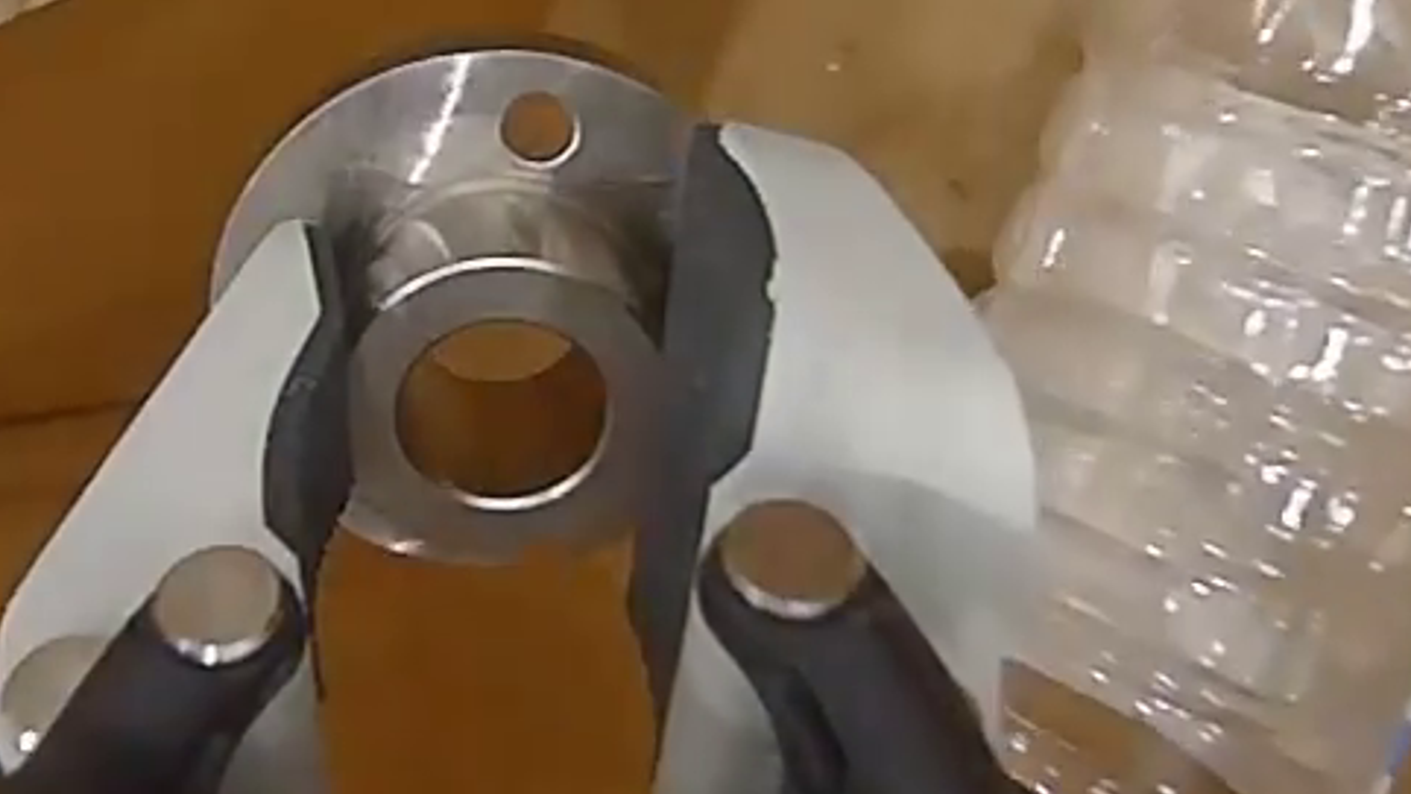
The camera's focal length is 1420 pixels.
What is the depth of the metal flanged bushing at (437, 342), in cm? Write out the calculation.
Actual size ≈ 4.7 cm
Edge pixels: (415, 552), (468, 51)
Size in the image = sqrt((468 - 415)^2 + (552 - 51)^2) = 504 px
Distance = focal length * actual size / size in the image = 1420 * 4.7 / 504 = 13.2 cm
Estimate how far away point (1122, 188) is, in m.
0.15
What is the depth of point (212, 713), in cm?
8.1
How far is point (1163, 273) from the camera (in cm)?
15.1
